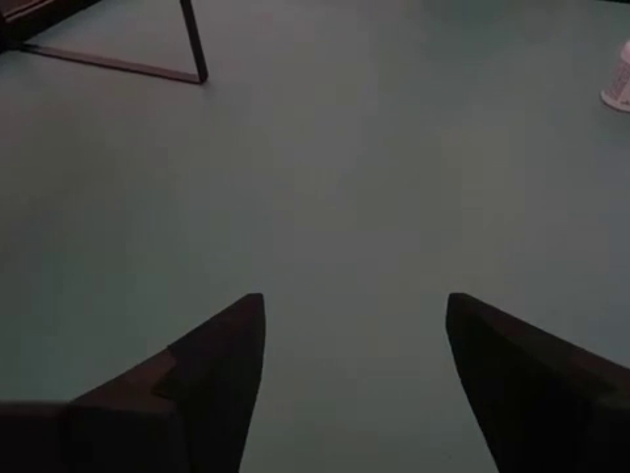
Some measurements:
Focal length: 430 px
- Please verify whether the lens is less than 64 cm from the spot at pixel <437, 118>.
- Yes
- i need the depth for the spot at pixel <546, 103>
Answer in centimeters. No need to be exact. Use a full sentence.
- The distance between the lens and the spot at pixel <546, 103> is 30 cm.
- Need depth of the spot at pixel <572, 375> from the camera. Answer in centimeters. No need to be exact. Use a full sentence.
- Measured from the camera, the spot at pixel <572, 375> is 6 cm away.
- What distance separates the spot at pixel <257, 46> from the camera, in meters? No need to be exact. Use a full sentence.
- From the lens, the spot at pixel <257, 46> is about 0.37 m away.
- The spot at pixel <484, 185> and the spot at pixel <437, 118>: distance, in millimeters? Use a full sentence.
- From the spot at pixel <484, 185> to the spot at pixel <437, 118> it is 71 mm.
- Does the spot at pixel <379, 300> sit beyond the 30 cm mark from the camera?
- No
